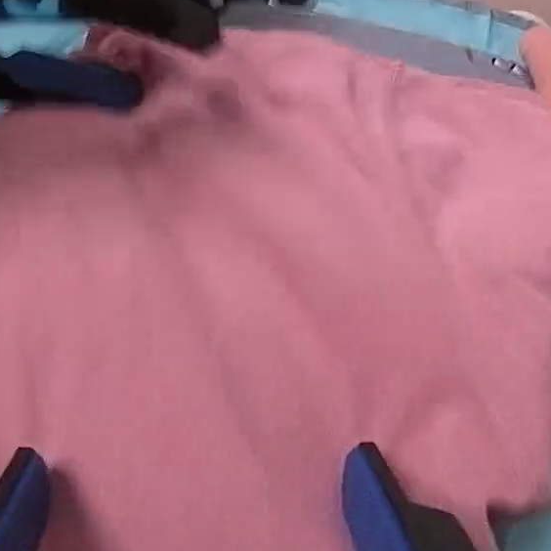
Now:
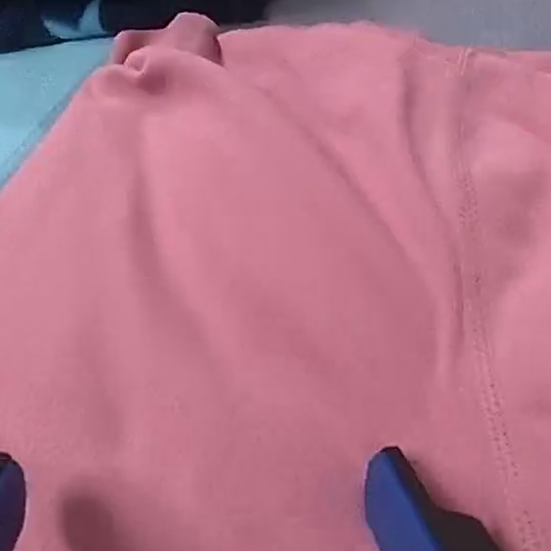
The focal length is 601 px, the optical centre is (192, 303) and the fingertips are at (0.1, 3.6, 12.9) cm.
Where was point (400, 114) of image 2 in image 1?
[344, 102]
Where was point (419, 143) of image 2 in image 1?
[360, 124]
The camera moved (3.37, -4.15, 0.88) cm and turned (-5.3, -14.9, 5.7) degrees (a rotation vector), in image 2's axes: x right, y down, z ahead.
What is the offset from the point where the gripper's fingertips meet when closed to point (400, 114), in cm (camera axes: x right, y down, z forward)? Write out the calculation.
In image 1: (344, 102)
Lens distortion: large, but it mostly cancels out here
Corrected for the turn = (344, 102) rotated by (5.3, 14.9, -5.7) degrees = (509, -13)
Disparity in y = -13 − 114 = -127 px
Pixels from centre = -13 − 303 = -316 px
Depth = (focal length × move down − pixels from centre × move ahead) / disparity = (601 × (-4.15) − (-316) × 0.88) / (-127) = (-2494.15 − (-278.08)) / (-127) = -2216.07 / (-127) = 17.4 cm
Right of the camera ≈ 6.5 cm
Down from the camera ≈ -5.9 cm
Offset = (right, down, depth) − fingertips = (6.5, -5.9, 17.4) − (0.1, 3.6, 12.9) = (6.4, -9.5, 4.5) cm
Would the fingertips close on that exact spot? no
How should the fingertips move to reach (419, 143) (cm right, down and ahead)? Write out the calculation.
In image 1: (360, 124)
Lens distortion: large, but it mostly cancels out here
Corrected for the turn = (360, 124) rotated by (5.3, 14.9, -5.7) degrees = (531, 9)
Disparity in y = 9 − 143 = -134 px
Pixels from centre = 9 − 303 = -294 px
Depth = (focal length × move down − pixels from centre × move ahead) / disparity = (601 × (-4.15) − (-294) × 0.88) / (-134) = (-2494.15 − (-258.72)) / (-134) = -2235.43 / (-134) = 16.7 cm
Right of the camera ≈ 6.8 cm
Down from the camera ≈ -4.8 cm
Offset = (right, down, depth) − fingertips = (6.8, -4.8, 16.7) − (0.1, 3.6, 12.9) = (6.7, -8.4, 3.8) cm
Would the fingertips close on that exact spot? no
